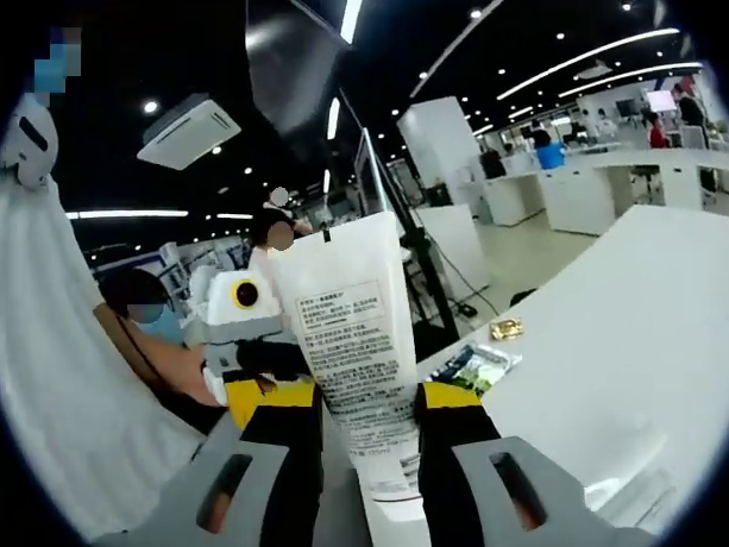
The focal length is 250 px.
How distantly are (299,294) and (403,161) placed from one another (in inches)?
216.06

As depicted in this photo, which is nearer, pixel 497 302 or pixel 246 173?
pixel 497 302

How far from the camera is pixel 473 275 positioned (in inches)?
77.56

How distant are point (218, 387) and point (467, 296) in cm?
209.3

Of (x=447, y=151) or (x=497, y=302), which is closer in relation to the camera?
(x=497, y=302)

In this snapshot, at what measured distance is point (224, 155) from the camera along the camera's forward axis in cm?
303.4

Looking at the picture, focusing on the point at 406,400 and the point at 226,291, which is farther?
the point at 226,291

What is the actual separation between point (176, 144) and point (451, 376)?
2864 millimetres

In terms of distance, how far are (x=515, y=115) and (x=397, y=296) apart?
635.3 cm

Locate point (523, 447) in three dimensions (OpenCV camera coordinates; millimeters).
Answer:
(46, 51, 49)

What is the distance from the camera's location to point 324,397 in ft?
0.341

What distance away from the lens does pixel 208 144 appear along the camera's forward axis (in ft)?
7.044

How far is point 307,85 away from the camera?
39.2 cm

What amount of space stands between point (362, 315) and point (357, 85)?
391.6 centimetres

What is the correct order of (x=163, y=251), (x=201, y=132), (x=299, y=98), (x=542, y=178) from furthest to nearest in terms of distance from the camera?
(x=163, y=251), (x=542, y=178), (x=201, y=132), (x=299, y=98)

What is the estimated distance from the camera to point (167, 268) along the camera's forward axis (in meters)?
3.869

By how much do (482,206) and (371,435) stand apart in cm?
423.9

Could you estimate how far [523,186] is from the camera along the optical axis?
9.375ft

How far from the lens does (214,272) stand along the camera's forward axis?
21.5 cm

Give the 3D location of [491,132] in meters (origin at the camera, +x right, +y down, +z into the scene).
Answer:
(2.786, -3.113, 4.397)

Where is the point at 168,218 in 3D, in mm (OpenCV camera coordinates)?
(-3754, -1051, 3648)

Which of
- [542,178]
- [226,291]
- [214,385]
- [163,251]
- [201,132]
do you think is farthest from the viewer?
[163,251]

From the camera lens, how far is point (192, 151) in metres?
2.070
